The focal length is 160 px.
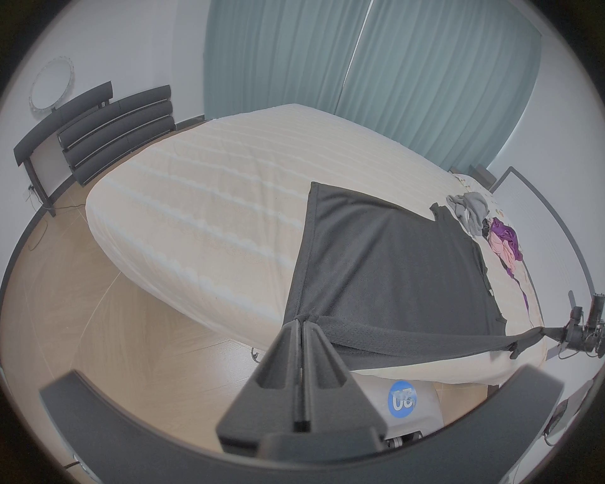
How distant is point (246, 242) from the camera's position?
0.775 feet

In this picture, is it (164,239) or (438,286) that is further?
(438,286)

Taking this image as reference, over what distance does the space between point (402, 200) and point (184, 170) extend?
577 millimetres

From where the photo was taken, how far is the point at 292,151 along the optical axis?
44.6 cm

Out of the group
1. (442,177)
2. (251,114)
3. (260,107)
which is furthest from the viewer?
(260,107)

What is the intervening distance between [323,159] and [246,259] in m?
0.385

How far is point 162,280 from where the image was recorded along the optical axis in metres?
0.206

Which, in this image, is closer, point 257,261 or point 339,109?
point 257,261

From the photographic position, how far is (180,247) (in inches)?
8.11

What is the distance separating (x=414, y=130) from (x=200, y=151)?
174.0cm

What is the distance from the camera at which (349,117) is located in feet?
4.214

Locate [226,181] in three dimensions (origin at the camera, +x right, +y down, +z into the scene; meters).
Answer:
(-0.153, -0.123, 0.304)

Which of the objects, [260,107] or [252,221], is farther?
[260,107]

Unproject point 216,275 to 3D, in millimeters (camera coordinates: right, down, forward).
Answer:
(-114, 44, 200)

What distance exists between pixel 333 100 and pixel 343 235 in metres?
1.622

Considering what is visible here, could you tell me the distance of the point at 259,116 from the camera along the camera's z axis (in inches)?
25.33

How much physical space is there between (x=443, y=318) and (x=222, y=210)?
43.2 cm

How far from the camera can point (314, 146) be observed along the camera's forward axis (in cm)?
50.1

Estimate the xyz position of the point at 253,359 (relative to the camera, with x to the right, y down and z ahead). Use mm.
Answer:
(-164, 396, 466)

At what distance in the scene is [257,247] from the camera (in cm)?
23.5

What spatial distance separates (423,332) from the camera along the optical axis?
195mm

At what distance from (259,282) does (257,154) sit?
13.69 inches

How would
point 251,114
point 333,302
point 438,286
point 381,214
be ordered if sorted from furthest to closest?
1. point 251,114
2. point 381,214
3. point 438,286
4. point 333,302
